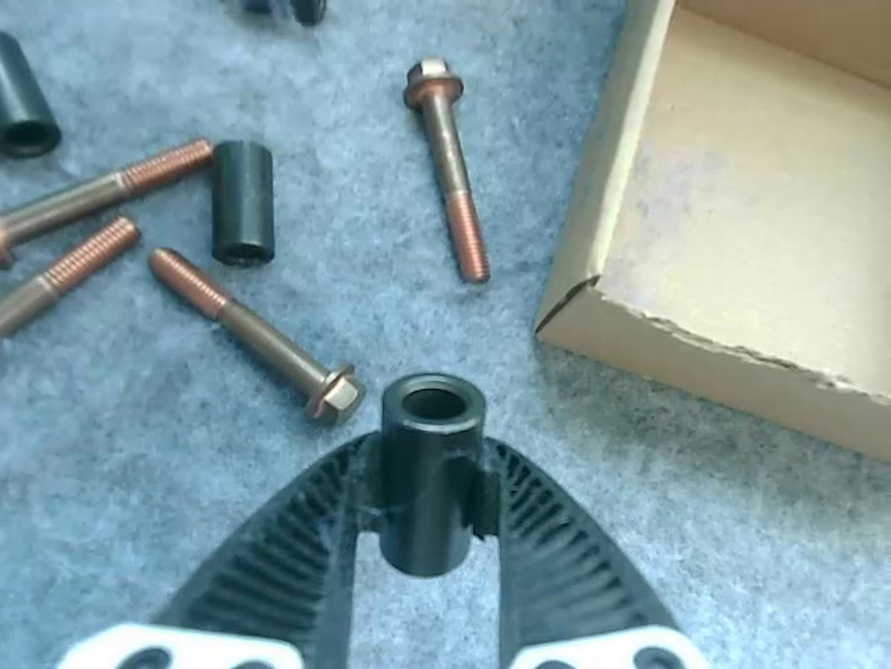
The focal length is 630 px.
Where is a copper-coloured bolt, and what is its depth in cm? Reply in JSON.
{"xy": [336, 393], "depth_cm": 17.5}
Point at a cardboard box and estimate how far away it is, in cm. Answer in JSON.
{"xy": [721, 272], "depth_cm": 21.7}
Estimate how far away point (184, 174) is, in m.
0.20
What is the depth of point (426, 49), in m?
0.23
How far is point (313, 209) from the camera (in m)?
0.20
